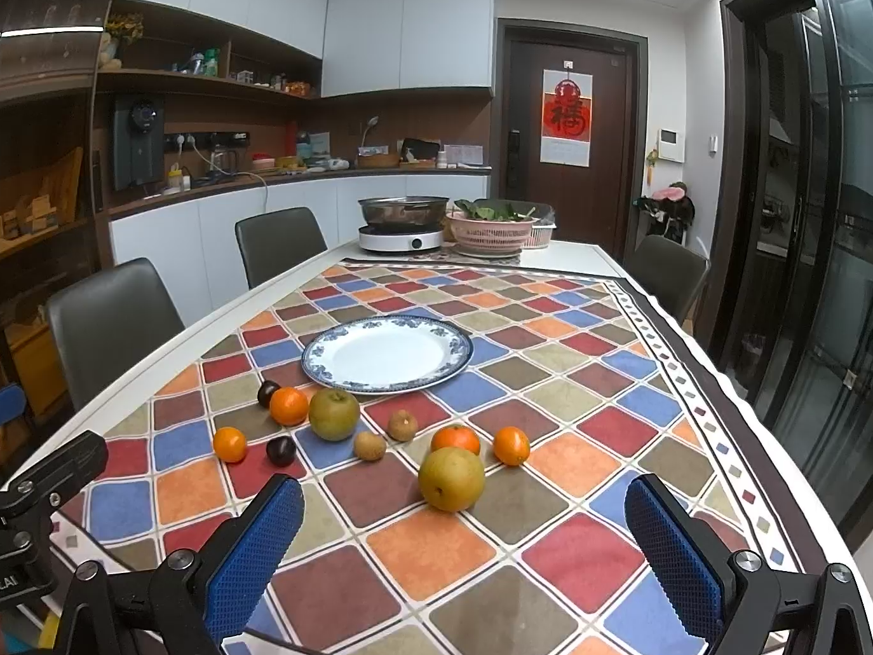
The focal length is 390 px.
Does moving the dark fruit near (x=280, y=451) to the image centre require increasing its x-coordinate?
yes
Someone faces the lens and wants the yellow-green fruit near (x=450, y=477). Starting from the dark fruit near (x=280, y=451), which way should they reach, their left or right?
left
